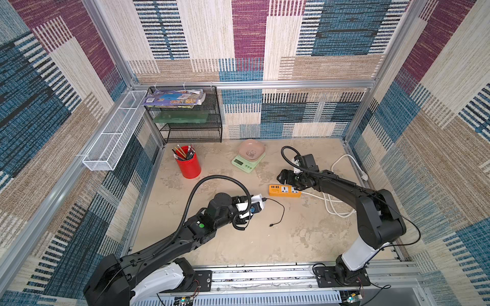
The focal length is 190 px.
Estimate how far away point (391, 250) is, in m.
0.83
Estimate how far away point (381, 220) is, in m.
0.47
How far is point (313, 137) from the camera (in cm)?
127.7
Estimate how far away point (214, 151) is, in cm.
117.8
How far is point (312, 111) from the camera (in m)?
1.12
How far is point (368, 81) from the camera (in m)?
0.96
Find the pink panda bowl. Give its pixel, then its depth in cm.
(251, 149), 112.4 cm
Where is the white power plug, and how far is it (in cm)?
(364, 176), 107.5 cm
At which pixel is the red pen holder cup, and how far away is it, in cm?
(186, 157), 100.2 cm
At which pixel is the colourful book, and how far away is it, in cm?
(179, 99), 83.1 cm
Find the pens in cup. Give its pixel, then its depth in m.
(182, 152), 0.997 m
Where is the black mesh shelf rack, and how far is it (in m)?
(192, 113), 1.073 m
